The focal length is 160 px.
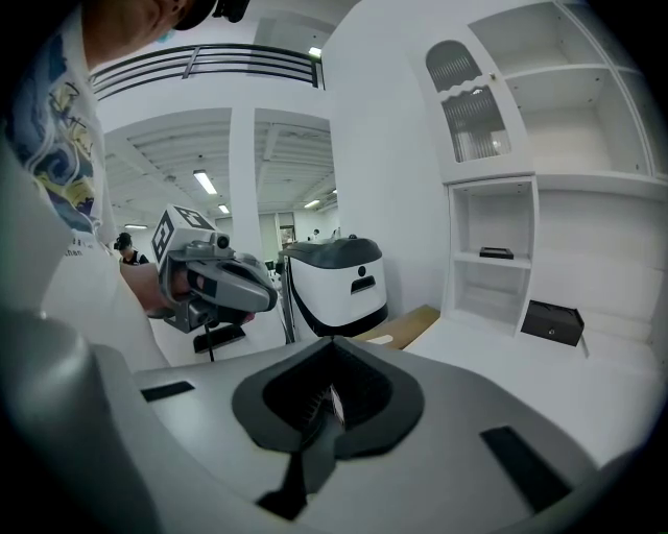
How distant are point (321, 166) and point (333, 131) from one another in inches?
69.59

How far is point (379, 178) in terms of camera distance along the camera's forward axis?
0.997 m

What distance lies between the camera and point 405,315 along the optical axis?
0.730 meters

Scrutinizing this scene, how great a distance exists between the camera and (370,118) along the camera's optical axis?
3.000 feet

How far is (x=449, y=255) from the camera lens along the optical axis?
476mm

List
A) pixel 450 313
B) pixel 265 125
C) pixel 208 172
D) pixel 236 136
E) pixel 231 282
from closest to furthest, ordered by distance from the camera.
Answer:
pixel 231 282 → pixel 450 313 → pixel 236 136 → pixel 265 125 → pixel 208 172

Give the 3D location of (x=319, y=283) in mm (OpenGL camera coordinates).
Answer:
(-69, -91, -709)

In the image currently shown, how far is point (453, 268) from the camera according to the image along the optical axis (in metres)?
0.481

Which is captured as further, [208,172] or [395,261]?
[208,172]

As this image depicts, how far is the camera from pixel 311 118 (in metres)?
1.279

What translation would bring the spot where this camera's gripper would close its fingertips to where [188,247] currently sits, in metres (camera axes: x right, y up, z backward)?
(-0.159, 0.071, -0.034)

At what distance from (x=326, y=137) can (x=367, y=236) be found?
1.886 metres

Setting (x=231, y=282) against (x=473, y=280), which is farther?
(x=473, y=280)

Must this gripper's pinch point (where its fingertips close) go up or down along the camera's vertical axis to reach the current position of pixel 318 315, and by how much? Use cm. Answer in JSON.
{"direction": "down", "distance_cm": 19.4}

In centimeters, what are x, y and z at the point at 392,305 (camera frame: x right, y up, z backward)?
(41.3, -30.0, -107.1)

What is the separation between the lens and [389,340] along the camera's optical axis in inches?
22.18

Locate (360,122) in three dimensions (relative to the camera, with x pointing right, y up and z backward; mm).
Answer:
(203, 1121, -1003)

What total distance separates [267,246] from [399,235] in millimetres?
3159

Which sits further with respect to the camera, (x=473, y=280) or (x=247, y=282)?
(x=473, y=280)

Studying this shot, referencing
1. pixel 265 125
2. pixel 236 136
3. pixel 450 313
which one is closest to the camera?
pixel 450 313

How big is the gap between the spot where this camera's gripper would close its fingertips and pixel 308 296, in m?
0.659

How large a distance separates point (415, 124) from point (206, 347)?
1.370 meters

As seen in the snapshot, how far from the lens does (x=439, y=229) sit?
28.01 inches

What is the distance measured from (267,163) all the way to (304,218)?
1.490 metres

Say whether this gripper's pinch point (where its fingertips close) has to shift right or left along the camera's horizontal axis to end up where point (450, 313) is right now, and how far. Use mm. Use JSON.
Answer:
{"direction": "right", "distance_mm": 461}

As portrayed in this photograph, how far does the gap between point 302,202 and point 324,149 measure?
1.437 meters

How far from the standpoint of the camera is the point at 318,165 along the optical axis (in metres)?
2.890
